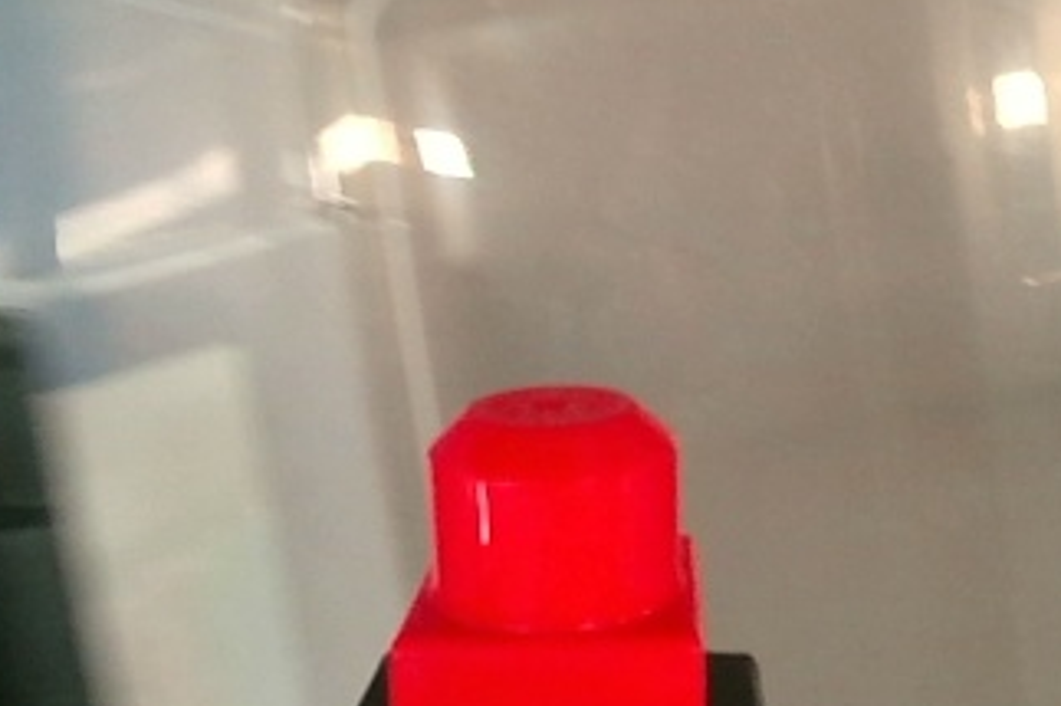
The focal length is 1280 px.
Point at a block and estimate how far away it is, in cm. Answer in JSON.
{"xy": [546, 691], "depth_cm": 11.9}
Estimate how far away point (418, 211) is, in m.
0.331
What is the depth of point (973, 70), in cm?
32.0
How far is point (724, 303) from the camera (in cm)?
32.7
